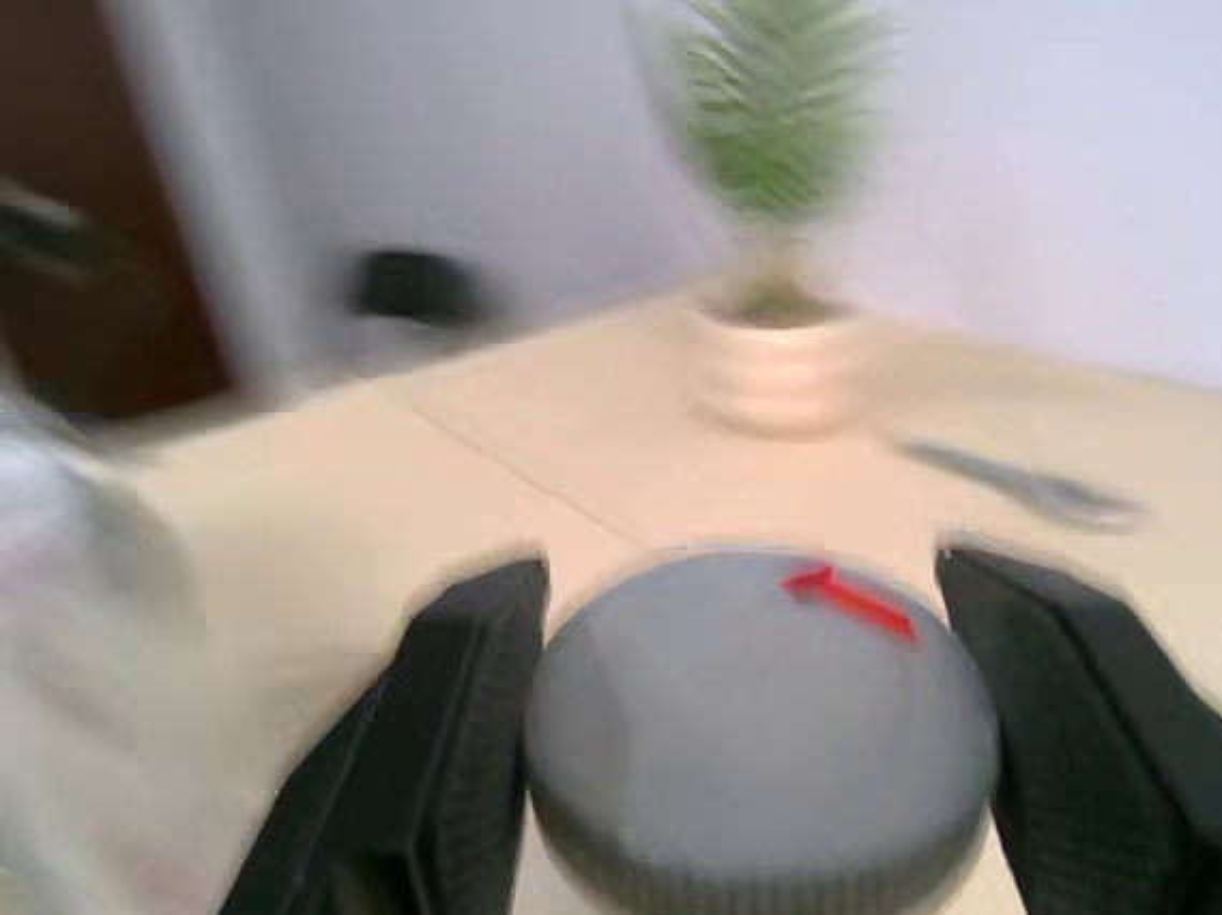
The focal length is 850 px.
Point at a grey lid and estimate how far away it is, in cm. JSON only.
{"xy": [726, 724], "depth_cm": 7.8}
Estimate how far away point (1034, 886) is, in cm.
7.2
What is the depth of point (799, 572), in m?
0.096
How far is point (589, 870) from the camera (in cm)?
7.1
